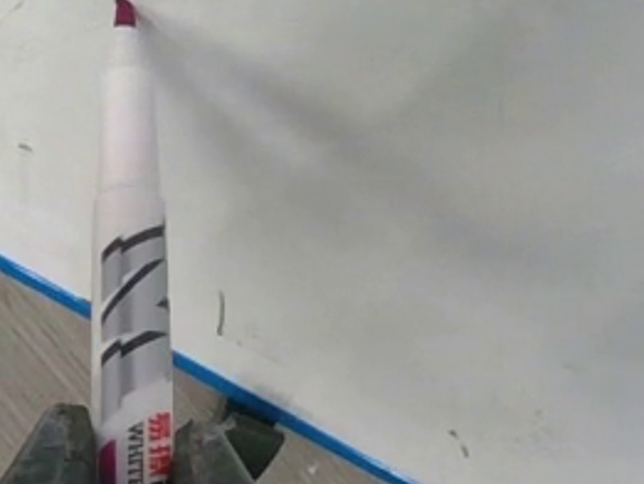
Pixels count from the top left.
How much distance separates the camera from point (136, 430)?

It's about 12.4 cm away.

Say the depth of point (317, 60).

Point (317, 60) sits about 15.6 cm away.

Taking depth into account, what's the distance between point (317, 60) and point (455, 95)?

It's about 2.0 cm.

